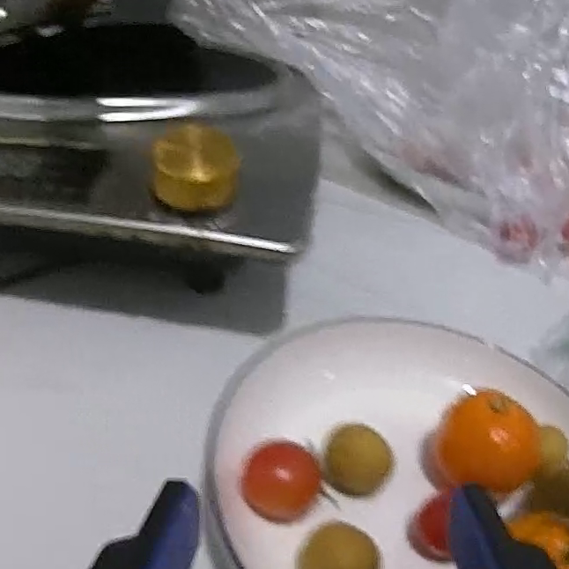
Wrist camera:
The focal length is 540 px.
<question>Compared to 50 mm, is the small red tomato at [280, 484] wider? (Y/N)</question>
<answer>N</answer>
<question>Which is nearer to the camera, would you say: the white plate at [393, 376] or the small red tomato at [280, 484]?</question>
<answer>the small red tomato</answer>
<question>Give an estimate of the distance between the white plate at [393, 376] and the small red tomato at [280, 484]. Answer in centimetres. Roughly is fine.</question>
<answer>9 cm</answer>
